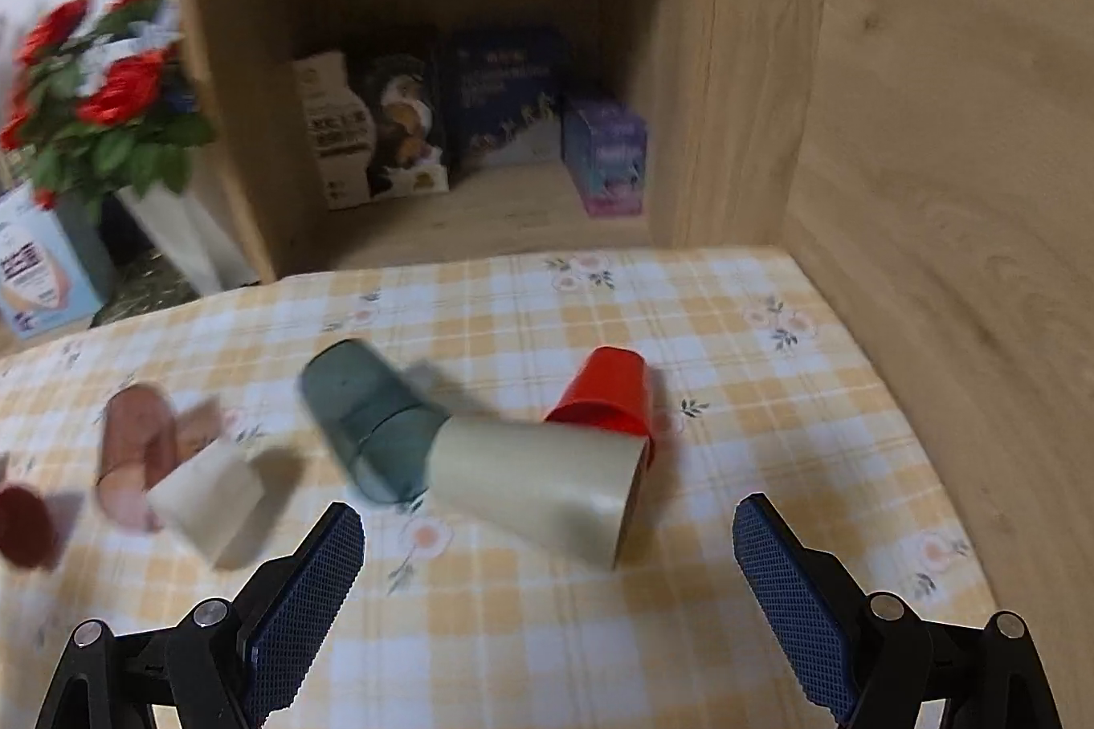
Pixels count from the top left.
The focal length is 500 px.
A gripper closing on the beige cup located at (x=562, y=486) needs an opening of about 6.0cm.
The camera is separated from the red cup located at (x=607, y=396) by 26.2cm.
